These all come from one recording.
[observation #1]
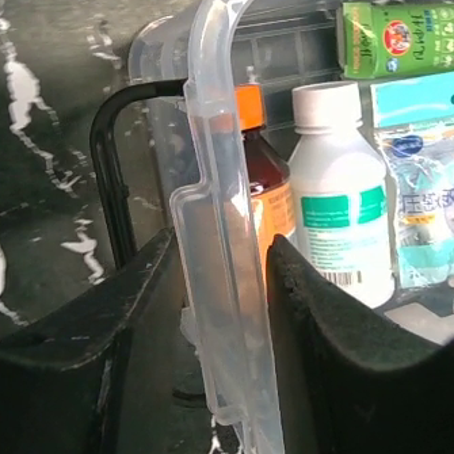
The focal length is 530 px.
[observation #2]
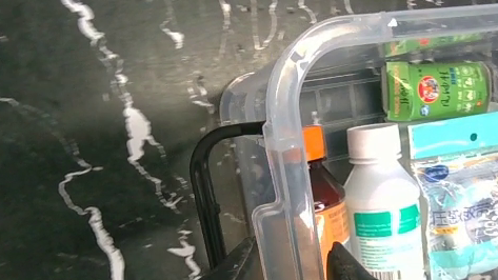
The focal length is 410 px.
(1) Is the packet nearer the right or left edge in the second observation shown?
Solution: Right
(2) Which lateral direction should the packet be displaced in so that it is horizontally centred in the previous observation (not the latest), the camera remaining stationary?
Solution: Left
